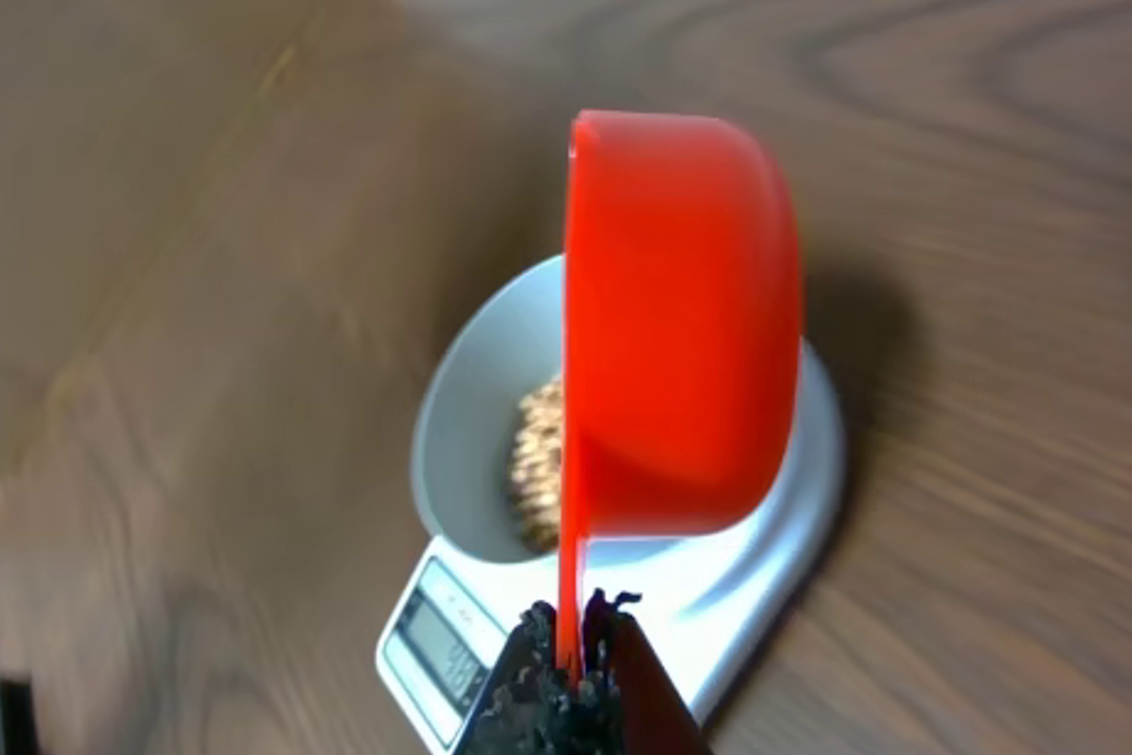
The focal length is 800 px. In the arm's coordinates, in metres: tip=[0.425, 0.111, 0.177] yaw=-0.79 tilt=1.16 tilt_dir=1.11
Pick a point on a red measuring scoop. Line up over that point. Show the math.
Red measuring scoop: at (685, 269)
Where the gripper would land: below the picture
Offset right in the picture ≈ 0.029 m
Offset up in the picture ≈ 0.043 m
Picture right, in the arm's axes = (cos(yaw), sin(yaw)) = (cos(-0.79), sin(-0.79)) = (0.704, -0.710)
Picture up, in the arm's axes = (-sin(yaw), cos(yaw)) = (0.710, 0.704)
Move = offset right × picture right + offset up × picture up = 0.029 × (0.704, -0.710) + 0.043 × (0.710, 0.704) = (0.051, 0.010) m
Target = tip + move = (0.425, 0.111) + (0.051, 0.010) = (0.476, 0.121) m
Length of the move = √(0.051² + 0.010²) = 0.052 m
Already lined up (within 0.02 m)? 0.052 ≥ 0.02, so no
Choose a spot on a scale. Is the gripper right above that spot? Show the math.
Scale: at (717, 579)
Where the gripper would land: below the picture
Offset right in the picture ≈ -0.044 m
Offset up in the picture ≈ 0.076 m
Picture right, in the arm's axes = (cos(yaw), sin(yaw)) = (cos(-0.79), sin(-0.79)) = (0.704, -0.710)
Picture up, in the arm's axes = (-sin(yaw), cos(yaw)) = (0.710, 0.704)
Move = offset right × picture right + offset up × picture up = -0.044 × (0.704, -0.710) + 0.076 × (0.710, 0.704) = (0.023, 0.085) m
Target = tip + move = (0.425, 0.111) + (0.023, 0.085) = (0.448, 0.196) m
Length of the move = √(0.023² + 0.085²) = 0.088 m
Lined up (within 0.02 m)? 0.088 ≥ 0.02, so no
